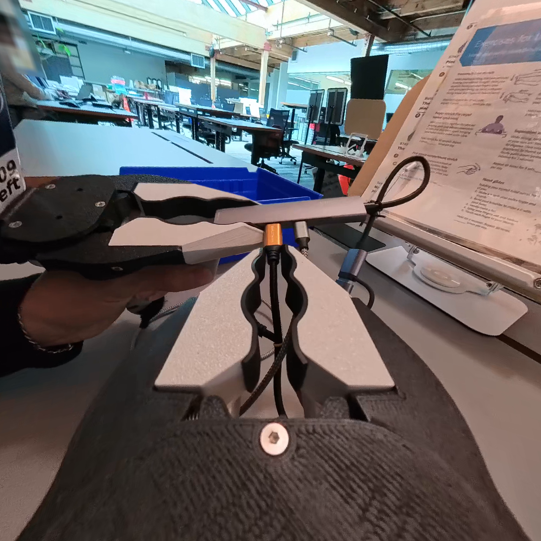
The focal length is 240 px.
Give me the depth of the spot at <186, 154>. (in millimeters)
approx. 1001 millimeters
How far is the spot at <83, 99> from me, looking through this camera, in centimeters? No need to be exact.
approx. 279 centimeters
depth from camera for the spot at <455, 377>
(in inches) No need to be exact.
approx. 10 inches
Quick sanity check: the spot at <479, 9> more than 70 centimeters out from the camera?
no
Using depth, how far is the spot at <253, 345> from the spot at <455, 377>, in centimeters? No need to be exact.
approx. 29 centimeters
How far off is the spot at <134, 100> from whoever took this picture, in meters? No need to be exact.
approx. 4.77 meters
